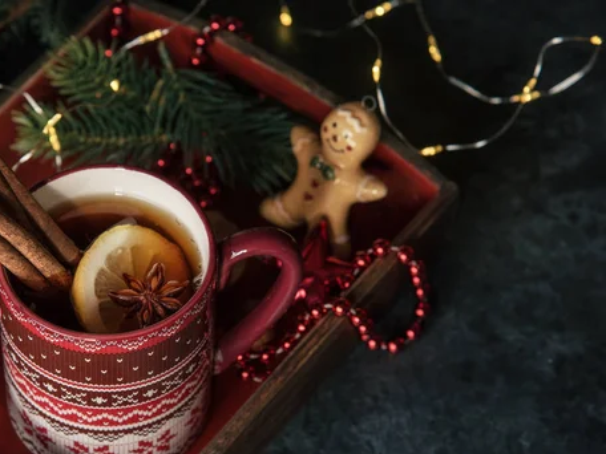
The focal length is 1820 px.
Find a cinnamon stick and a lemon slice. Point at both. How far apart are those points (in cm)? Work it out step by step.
Cinnamon stick: at (7, 186), depth ≈ 69.7 cm
Lemon slice: at (110, 272), depth ≈ 70.7 cm
Gap across the image ≈ 5.1 cm
Depth gap = 70.7 − 69.7 = 1.0 cm
Total distance = √(gap across the image² + depth gap²) = √(5.1² + 1.0²) = 5.2 cm
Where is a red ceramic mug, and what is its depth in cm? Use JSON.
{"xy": [141, 365], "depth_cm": 68.9}
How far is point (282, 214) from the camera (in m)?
0.828
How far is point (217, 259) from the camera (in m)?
0.699
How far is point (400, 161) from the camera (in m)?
0.818
